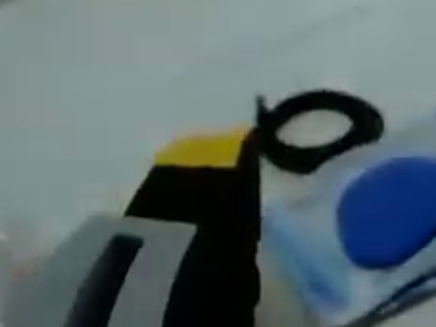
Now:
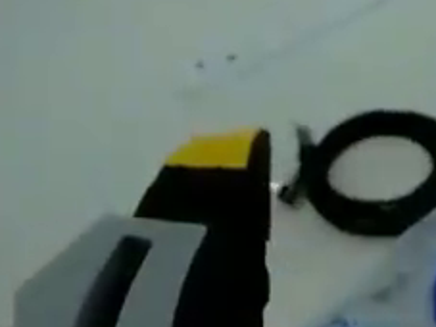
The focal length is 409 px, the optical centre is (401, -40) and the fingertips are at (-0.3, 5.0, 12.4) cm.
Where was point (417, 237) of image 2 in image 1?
[326, 172]
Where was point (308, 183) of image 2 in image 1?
[265, 145]
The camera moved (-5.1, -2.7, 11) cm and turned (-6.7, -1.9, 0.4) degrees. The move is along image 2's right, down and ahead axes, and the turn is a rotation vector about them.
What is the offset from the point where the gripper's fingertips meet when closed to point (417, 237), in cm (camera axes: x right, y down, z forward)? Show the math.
Match in image 1: (326, 172)
Lens distortion: too large to triangulate
Depth by eye: about 19.1 cm
Right of the camera: about 0.9 cm
Down from the camera: about 15.5 cm
Offset = (right, down, depth) - fingertips = (0.9, 15.5, 19.1) - (-0.3, 5.0, 12.4) = (1.2, 10.5, 6.7) cm
If I closed now, would that point be between the fingertips? no
